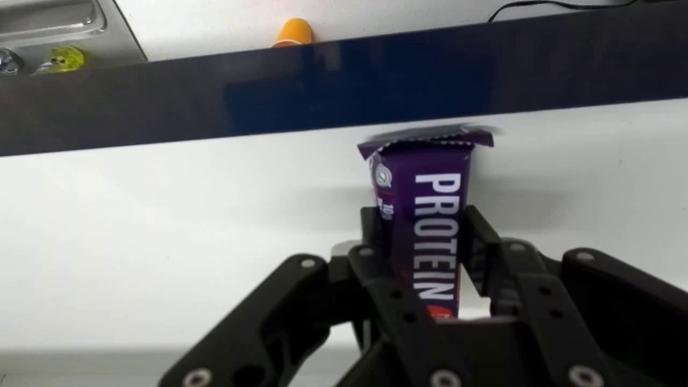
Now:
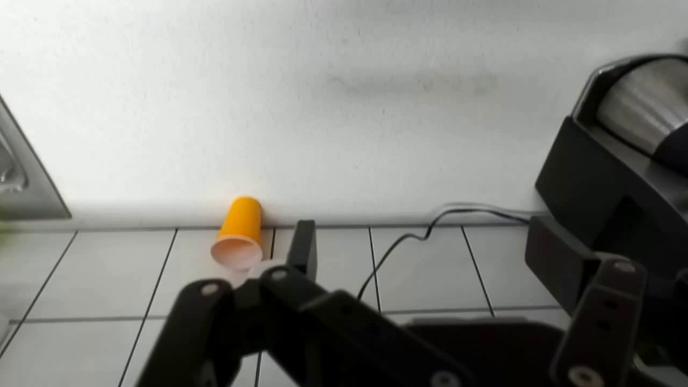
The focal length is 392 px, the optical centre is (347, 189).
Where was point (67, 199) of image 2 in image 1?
[141, 38]
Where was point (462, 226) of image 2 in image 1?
hidden
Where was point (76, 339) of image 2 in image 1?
hidden
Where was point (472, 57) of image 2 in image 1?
out of view
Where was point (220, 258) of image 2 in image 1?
hidden
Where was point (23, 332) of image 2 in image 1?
hidden
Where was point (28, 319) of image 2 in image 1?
hidden
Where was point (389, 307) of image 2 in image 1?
hidden
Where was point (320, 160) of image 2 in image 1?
out of view
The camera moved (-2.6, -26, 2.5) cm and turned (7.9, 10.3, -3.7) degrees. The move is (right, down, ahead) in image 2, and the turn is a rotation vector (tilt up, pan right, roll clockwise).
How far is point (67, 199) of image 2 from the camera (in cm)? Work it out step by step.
In image 1: (141, 38)
Lens distortion: small
Without the rotation = (141, 38) rotated by (-7.9, -10.3, 3.7) degrees = (63, 68)
Parallax in y = 68 − 199 = -131 px
Pixels from centre = 68 − 189 = -121 px
Depth = (focal length × move down − pixels from centre × move ahead) / parallax = (392 × (-26) − (-121) × 2.5) / (-131) = (-10192 − (-302.5)) / (-131) = -9889.5 / (-131) = 75.5 cm
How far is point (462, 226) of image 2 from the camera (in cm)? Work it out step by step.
In image 1: hidden, so can't triangulate
Estimated depth ≈ 86.5 cm
